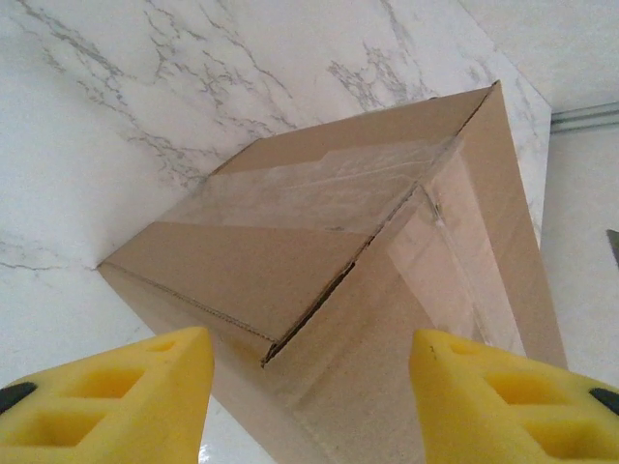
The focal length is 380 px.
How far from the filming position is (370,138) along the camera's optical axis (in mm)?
162

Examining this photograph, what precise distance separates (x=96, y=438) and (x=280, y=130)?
25.1 centimetres

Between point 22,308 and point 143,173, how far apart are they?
0.090m

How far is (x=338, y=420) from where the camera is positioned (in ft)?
0.324

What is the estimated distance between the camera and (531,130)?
625mm

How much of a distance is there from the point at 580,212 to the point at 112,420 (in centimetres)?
82.1

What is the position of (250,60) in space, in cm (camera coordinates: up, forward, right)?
(11.8, 26.1, -4.0)

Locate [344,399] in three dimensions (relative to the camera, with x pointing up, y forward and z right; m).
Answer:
(-0.045, 0.100, 0.010)

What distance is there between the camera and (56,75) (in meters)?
0.187

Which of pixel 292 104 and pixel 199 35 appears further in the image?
pixel 292 104

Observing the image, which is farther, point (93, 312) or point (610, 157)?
point (610, 157)

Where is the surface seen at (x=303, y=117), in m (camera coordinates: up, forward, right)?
(0.088, 0.294, -0.004)

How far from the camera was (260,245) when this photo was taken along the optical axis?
0.431ft

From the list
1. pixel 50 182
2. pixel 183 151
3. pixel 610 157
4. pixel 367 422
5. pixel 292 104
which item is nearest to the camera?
pixel 367 422

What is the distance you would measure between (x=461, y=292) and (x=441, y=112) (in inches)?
2.73

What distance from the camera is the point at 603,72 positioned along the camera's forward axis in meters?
0.558

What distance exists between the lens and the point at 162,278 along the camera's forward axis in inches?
5.86

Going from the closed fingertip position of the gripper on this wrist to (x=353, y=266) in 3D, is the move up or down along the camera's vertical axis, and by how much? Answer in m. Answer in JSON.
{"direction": "up", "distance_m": 0.020}

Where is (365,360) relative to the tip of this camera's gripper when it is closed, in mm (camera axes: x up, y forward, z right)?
(-6, 8, 15)

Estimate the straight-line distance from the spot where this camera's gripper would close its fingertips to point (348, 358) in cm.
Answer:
1.2

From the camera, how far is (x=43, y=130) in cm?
18.4

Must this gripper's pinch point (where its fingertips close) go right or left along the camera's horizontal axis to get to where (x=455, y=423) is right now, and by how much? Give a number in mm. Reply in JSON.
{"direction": "right", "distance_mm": 26}

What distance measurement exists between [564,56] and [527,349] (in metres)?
0.537

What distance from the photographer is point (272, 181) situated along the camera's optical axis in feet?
0.587

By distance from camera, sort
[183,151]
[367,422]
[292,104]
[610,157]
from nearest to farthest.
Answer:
1. [367,422]
2. [183,151]
3. [292,104]
4. [610,157]

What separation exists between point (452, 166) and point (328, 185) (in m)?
0.045

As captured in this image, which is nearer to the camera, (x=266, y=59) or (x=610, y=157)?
(x=266, y=59)
